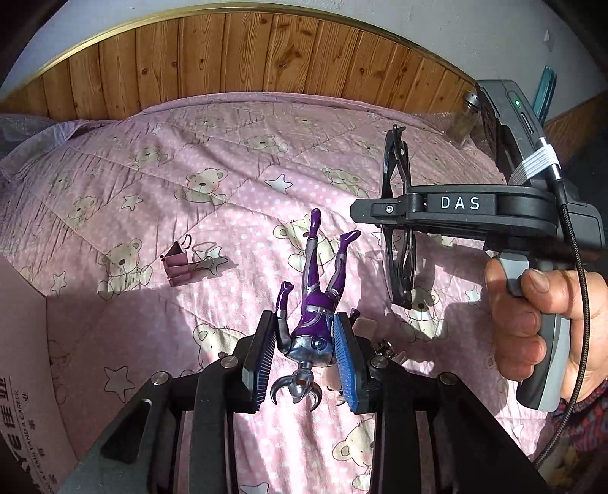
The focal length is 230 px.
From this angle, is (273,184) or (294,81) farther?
(294,81)

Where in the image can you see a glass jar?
(466,122)

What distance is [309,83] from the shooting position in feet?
1.373

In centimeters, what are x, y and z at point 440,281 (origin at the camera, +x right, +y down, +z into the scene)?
(14.7, 2.6, 22.1)

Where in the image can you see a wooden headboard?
[247,57]

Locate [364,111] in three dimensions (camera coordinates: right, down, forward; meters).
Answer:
(0.151, -0.361, 0.480)

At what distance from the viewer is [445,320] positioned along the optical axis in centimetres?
19.5

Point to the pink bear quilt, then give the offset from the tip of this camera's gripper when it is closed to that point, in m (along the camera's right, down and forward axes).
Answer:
(152,182), offset (-0.185, -0.126, 0.102)

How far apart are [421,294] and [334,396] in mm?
129

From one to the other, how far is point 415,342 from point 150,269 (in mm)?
241

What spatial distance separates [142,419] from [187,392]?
20 millimetres

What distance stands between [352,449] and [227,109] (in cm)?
52.9

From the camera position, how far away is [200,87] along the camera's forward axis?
1.180ft

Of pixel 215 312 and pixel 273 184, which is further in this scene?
pixel 273 184

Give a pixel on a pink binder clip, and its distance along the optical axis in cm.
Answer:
[179,264], 16.1 cm

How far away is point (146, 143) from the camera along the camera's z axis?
0.279m

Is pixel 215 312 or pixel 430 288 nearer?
pixel 215 312

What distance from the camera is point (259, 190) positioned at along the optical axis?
246 millimetres

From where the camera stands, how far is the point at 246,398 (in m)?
0.064

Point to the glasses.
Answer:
(400, 231)

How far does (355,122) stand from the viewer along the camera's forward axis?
1.387 feet

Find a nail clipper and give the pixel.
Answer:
(386, 348)

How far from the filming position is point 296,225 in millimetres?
229
